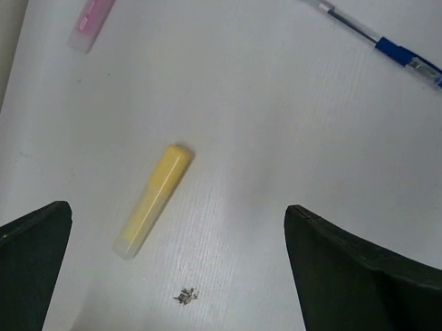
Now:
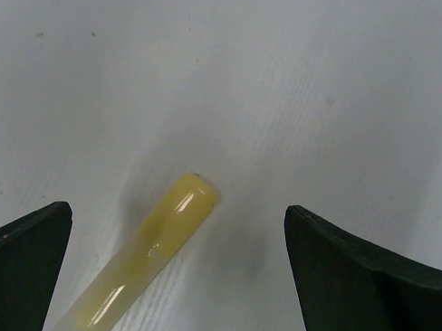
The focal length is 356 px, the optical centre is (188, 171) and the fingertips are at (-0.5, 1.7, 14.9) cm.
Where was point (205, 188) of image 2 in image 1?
[183, 151]
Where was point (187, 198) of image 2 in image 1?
[177, 159]
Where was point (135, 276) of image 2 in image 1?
[152, 206]
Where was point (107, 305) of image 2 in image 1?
[140, 224]
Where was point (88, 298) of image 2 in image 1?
[130, 223]
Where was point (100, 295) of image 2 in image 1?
[136, 221]
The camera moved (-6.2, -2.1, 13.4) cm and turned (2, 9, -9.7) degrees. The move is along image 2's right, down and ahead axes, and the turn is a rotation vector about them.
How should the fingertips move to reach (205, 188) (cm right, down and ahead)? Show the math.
In image 1: (183, 151)
Lens distortion: small
Corrected for the turn = (183, 151) rotated by (-2, -9, 9.7) degrees = (129, 158)
Shift in x = 129 - 205 = -76 px
Pixels from centre = 129 - 188 = -59 px
Depth = (focal length * move right - pixels from centre * move ahead) / shift = (356 * (-6.2) - (-59) * 13.4) / (-76) = (-2207.2 - (-790.6)) / (-76) = -1416.6 / (-76) = 18.6 cm
Right of the camera = (x - centre x) * depth / focal length = (205 - 188) * 18.6 / 356 = 0.9 cm
Down from the camera = (y - centre y) * depth / focal length = (188 - 171) * 18.6 / 356 = 0.9 cm
From the fingertips = (right, down, depth) - fingertips = (0.9, 0.9, 18.6) - (-0.5, 1.7, 14.9) = (1.4, -0.8, 3.7) cm
Would closing now pinch that exact spot? no
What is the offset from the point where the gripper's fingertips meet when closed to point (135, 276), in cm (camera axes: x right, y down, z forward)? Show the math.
In image 1: (152, 206)
Lens distortion: small
Corrected for the turn = (152, 206) rotated by (-2, -9, 9.7) degrees = (87, 208)
Shift in y = 208 - 276 = -68 px
Pixels from centre = 208 - 171 = 37 px
Depth = (focal length * move down - pixels from centre * move ahead) / shift = (356 * (-2.1) - 37 * 13.4) / (-68) = (-747.6 - 495.8) / (-68) = -1243.4 / (-68) = 18.3 cm
Right of the camera = (x - centre x) * depth / focal length = (135 - 188) * 18.3 / 356 = -2.7 cm
Down from the camera = (y - centre y) * depth / focal length = (276 - 171) * 18.3 / 356 = 5.4 cm
From the fingertips = (right, down, depth) - fingertips = (-2.7, 5.4, 18.3) - (-0.5, 1.7, 14.9) = (-2.2, 3.7, 3.4) cm
Would closing now pinch that exact spot? no
